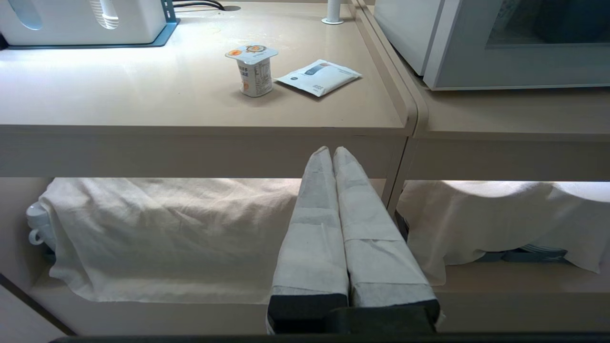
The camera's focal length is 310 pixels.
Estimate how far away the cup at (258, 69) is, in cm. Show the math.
True span ≈ 7.5 cm
Endpoints: (247, 45), (268, 92)
Span in pixels = √((268 - 247)² + (92 - 45)²) = 51 px
Depth = focal length · true span / span in pixels = 310 · 7.5 / 51 = 45.6 cm
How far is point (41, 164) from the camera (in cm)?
46.2
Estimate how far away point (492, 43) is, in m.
0.451
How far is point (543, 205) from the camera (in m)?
0.719
